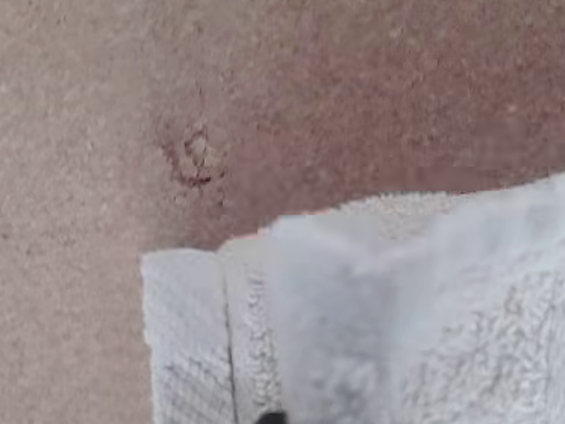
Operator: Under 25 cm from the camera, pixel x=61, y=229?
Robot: yes
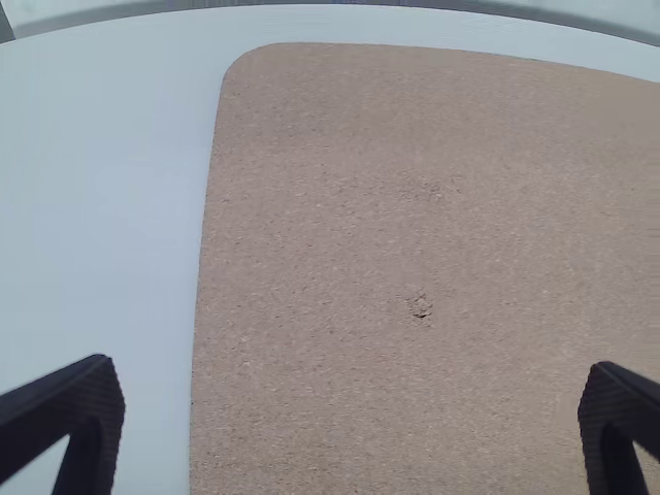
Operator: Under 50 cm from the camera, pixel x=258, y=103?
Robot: yes
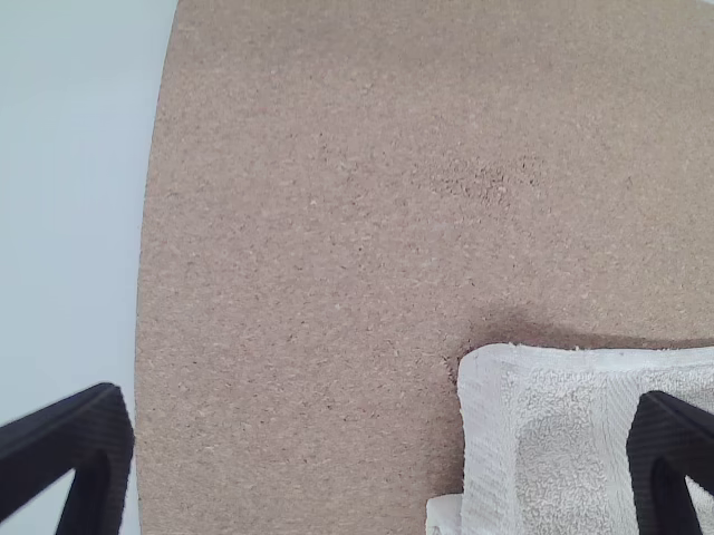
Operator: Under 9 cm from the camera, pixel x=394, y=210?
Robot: no
